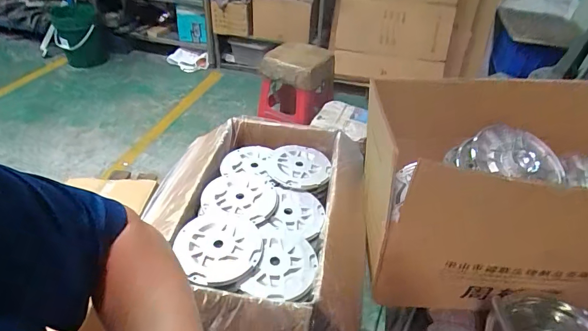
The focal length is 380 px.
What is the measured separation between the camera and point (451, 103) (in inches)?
27.90

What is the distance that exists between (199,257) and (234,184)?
17.8cm

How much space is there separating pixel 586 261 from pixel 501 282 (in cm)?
12.0

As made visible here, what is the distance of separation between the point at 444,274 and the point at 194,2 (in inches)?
99.69

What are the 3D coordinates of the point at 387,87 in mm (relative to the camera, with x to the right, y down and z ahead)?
(171, -144, 703)

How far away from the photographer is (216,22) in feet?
8.560

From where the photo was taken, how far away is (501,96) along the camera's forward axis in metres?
0.678

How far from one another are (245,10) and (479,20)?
1.493 meters

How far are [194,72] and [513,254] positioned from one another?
2504 mm

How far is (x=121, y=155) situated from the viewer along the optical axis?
6.773ft

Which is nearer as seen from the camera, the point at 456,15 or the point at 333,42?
the point at 456,15

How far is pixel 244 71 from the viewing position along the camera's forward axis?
105.93 inches

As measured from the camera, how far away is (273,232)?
2.176 feet

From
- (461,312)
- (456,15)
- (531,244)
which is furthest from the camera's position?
(456,15)

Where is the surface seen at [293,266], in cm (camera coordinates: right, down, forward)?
(-0.1, 16.2, 61.4)

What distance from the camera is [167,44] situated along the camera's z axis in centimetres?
270.8

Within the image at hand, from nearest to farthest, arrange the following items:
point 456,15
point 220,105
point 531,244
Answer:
point 531,244 → point 456,15 → point 220,105

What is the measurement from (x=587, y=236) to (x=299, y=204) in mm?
442

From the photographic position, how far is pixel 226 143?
857 mm

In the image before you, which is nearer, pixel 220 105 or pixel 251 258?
pixel 251 258

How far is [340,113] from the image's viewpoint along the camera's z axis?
177.3 cm

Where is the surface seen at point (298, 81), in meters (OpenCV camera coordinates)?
(0.021, -0.413, 1.898)
